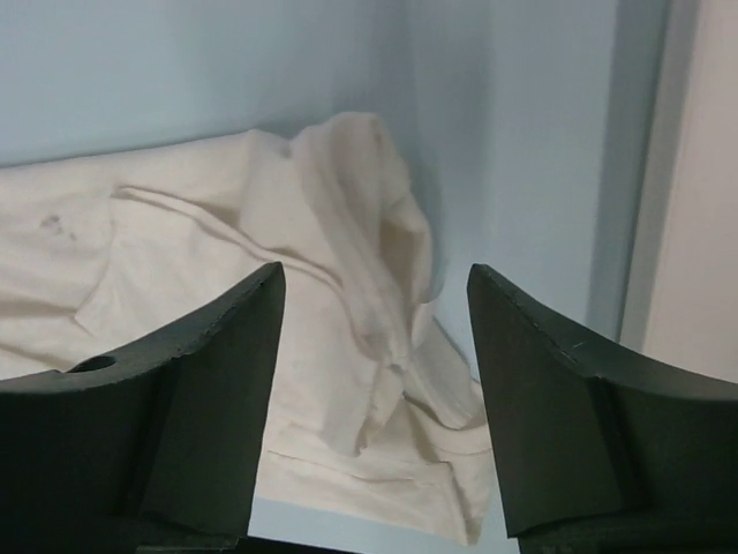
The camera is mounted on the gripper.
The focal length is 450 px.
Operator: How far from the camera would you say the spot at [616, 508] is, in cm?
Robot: From the viewpoint of this photo, the spot at [616, 508] is 6.4 cm away.
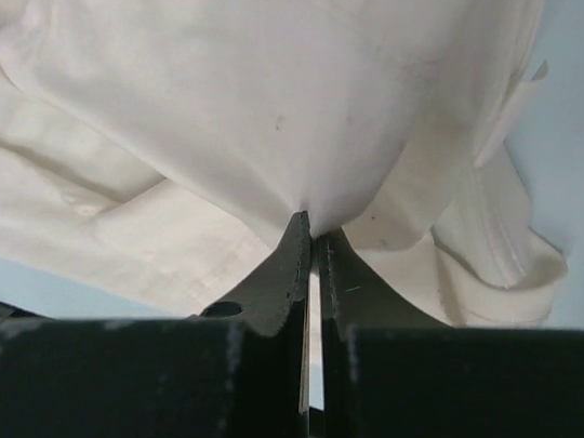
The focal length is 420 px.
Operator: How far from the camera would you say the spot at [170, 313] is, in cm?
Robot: From the viewpoint of this photo, the spot at [170, 313] is 27.5 cm away.
